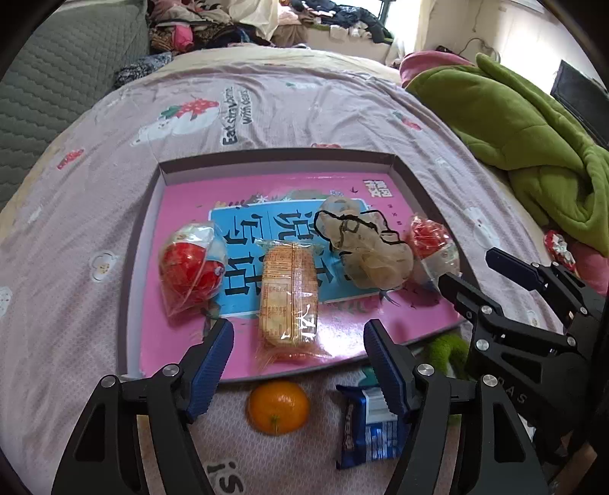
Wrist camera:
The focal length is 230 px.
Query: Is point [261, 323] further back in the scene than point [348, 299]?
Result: No
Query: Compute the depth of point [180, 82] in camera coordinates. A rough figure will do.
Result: Around 43 cm
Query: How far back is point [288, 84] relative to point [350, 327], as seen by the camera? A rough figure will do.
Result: Around 27 cm
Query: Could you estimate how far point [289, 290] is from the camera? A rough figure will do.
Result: Around 16 cm
